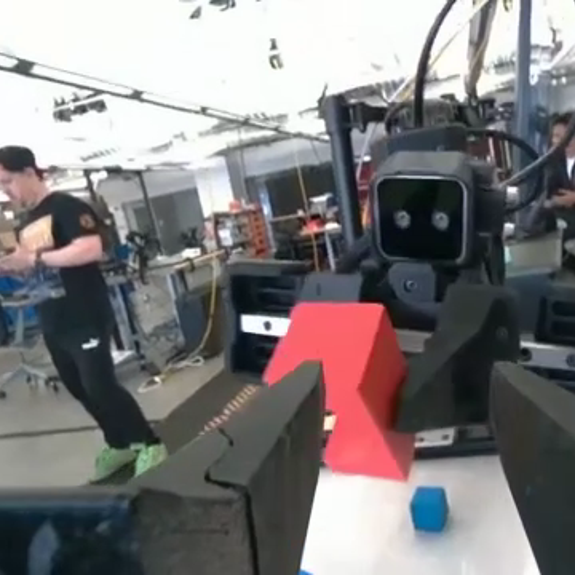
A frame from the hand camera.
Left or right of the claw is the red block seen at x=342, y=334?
left
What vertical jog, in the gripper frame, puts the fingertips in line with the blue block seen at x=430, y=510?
down: 32 cm
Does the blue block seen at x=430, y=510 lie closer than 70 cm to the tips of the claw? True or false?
true
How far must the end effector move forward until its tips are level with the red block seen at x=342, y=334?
4 cm
